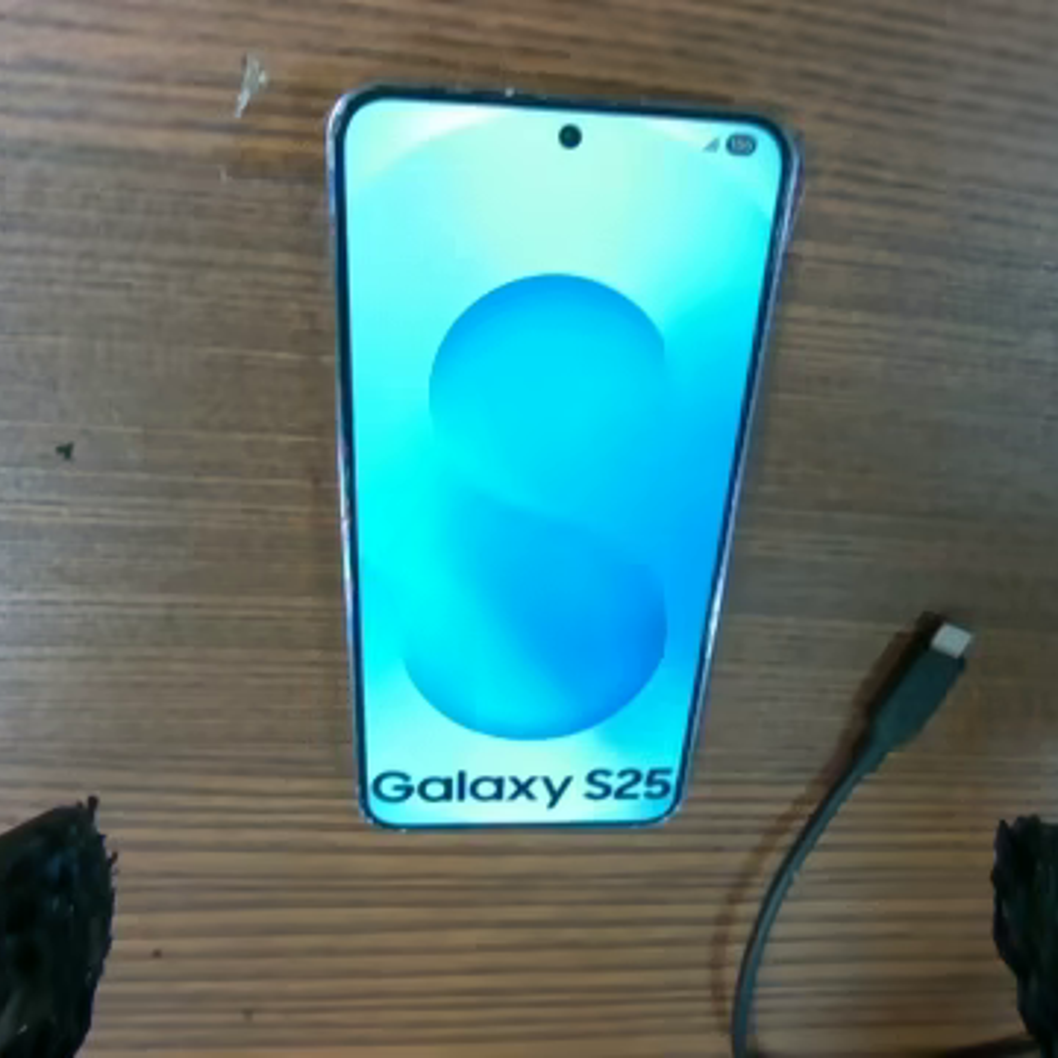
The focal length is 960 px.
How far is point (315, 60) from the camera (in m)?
0.140
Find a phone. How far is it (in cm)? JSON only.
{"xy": [559, 230], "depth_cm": 14.8}
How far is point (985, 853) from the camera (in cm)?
24.4
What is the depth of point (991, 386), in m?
0.180
